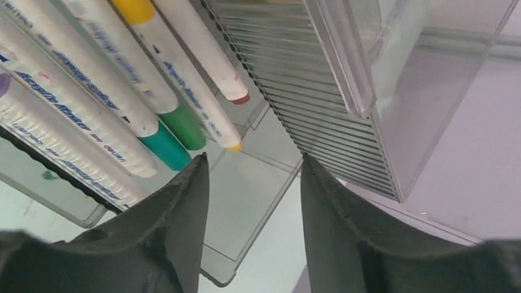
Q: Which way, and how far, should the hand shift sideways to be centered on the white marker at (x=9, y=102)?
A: 79 mm to the left.
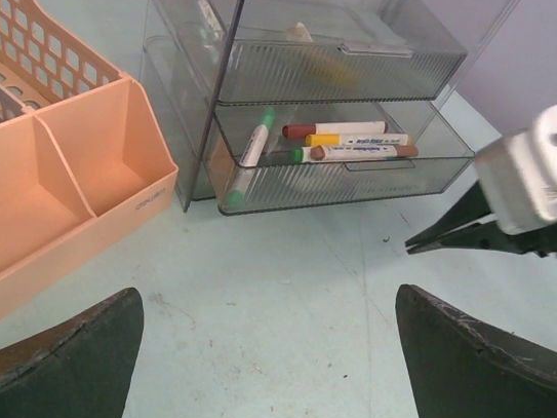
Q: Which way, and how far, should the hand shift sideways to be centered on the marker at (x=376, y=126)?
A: 102 mm to the right.
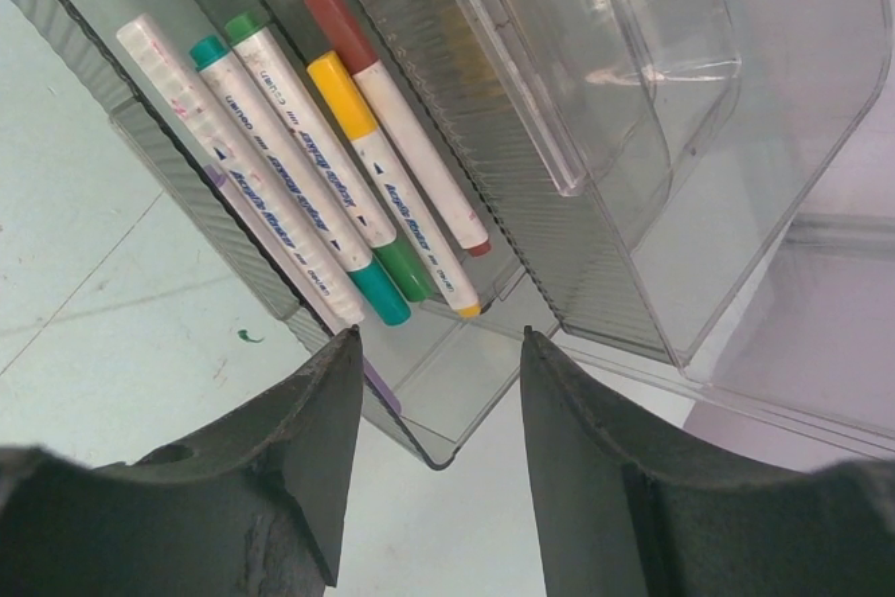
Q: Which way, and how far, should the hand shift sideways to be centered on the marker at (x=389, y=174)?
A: 20 mm to the left.
